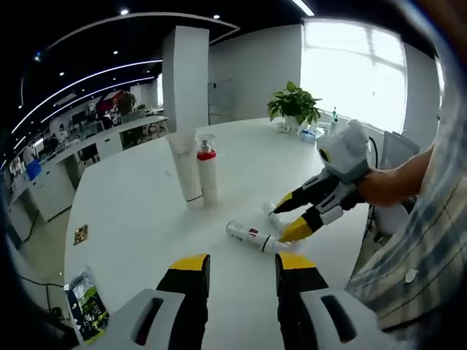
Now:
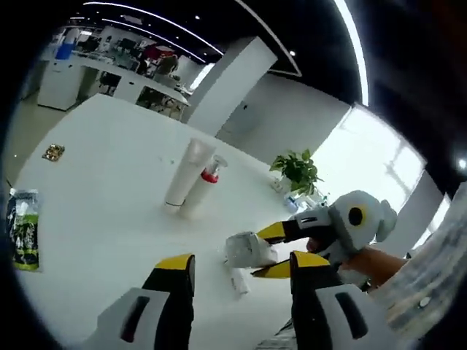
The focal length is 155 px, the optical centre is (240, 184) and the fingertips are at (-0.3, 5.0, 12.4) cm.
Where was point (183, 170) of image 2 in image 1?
[180, 165]
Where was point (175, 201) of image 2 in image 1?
[194, 195]
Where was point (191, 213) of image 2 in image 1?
[214, 196]
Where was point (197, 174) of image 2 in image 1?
[195, 161]
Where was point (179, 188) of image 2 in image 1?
[188, 182]
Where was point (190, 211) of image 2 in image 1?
[212, 195]
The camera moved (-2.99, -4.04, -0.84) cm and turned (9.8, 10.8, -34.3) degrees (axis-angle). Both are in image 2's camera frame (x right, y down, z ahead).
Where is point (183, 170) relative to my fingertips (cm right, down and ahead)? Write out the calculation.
Match in image 1: (180, 165)
Lens distortion: too large to triangulate
Depth by eye ~ 27.1 cm
Right of the camera ~ -10.5 cm
Down from the camera ~ -2.6 cm
From the fingertips = (right, down, depth) - fingertips = (-10.5, -2.6, 27.1) - (-0.3, 5.0, 12.4) = (-10.2, -7.6, 14.7) cm
Between the fingers? no
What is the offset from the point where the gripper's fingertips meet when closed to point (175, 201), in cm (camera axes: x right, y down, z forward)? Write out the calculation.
Match in image 1: (194, 195)
Lens distortion: too large to triangulate
Depth by eye ~ 30.3 cm
Right of the camera ~ -13.6 cm
Down from the camera ~ 3.6 cm
From the fingertips = (right, down, depth) - fingertips = (-13.6, 3.6, 30.3) - (-0.3, 5.0, 12.4) = (-13.3, -1.4, 17.9) cm
Between the fingers? no
